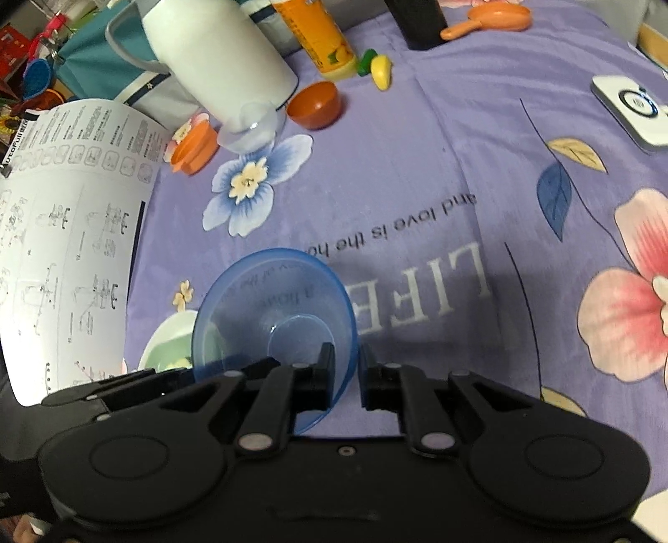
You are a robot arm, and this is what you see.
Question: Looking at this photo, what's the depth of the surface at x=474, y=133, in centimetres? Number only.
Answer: 23.4

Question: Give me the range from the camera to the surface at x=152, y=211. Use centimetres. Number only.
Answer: 45.9

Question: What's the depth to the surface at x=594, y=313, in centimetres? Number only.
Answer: 14.3

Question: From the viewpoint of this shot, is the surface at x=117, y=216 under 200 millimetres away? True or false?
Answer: False.

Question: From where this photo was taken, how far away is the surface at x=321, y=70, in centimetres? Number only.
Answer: 34.8

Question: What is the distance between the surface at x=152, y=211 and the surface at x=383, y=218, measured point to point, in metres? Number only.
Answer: 0.432

